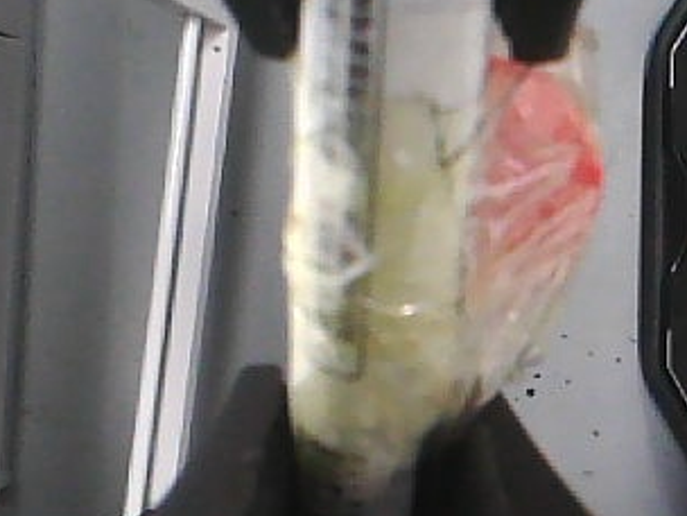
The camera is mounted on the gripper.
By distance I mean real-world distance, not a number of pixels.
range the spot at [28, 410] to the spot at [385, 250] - 44 in.
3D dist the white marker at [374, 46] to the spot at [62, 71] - 44 in.
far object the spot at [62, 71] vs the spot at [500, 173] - The spot at [62, 71].
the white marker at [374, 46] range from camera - 3 in.
